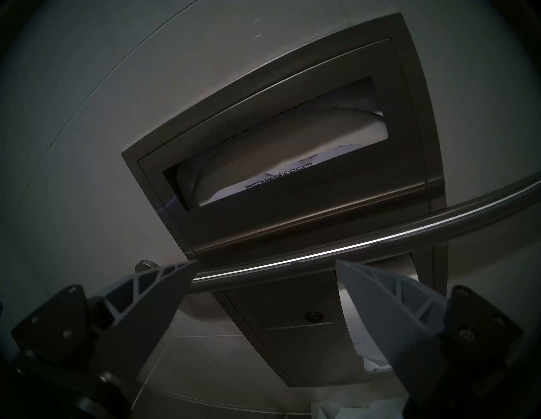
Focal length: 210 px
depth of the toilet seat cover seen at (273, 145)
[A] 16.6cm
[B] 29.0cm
[B] 29.0cm
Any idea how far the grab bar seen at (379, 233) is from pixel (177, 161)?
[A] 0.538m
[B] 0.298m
[B] 0.298m
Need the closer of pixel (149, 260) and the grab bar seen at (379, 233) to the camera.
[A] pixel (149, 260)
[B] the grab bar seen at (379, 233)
[B] the grab bar seen at (379, 233)
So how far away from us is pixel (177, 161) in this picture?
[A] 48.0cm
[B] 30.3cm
[B] 30.3cm
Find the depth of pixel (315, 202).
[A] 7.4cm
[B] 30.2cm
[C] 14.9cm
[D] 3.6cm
[B] 30.2cm
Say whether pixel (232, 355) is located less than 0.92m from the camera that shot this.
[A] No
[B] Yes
[B] Yes
